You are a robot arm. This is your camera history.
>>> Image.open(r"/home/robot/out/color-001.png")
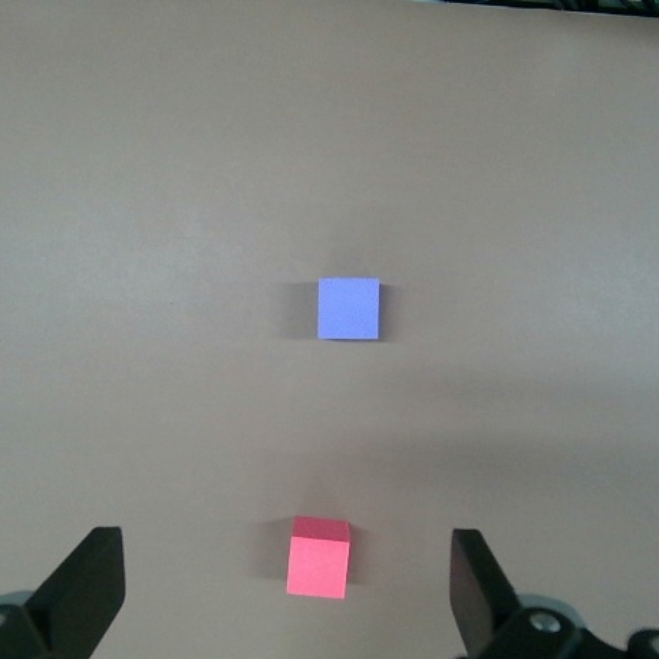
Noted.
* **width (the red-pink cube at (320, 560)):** 6.2 cm
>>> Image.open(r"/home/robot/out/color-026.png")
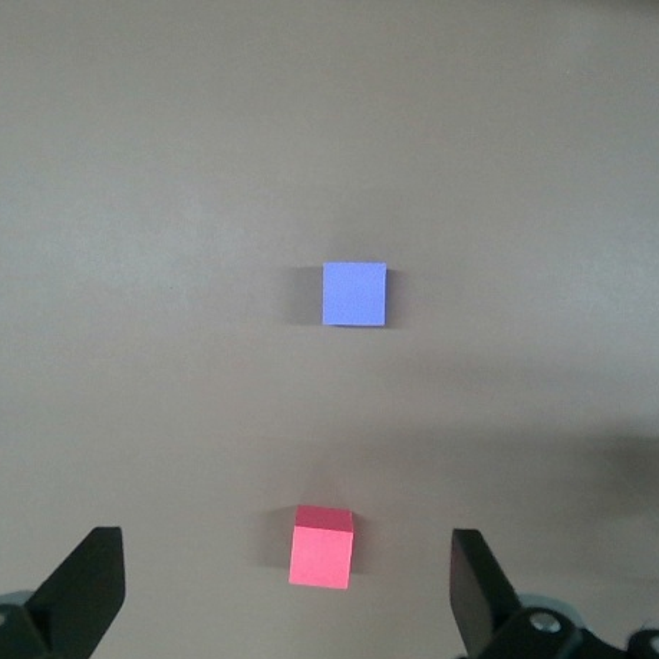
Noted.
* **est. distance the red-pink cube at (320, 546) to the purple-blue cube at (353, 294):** 25.4 cm
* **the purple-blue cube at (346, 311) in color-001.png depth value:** 55.5 cm
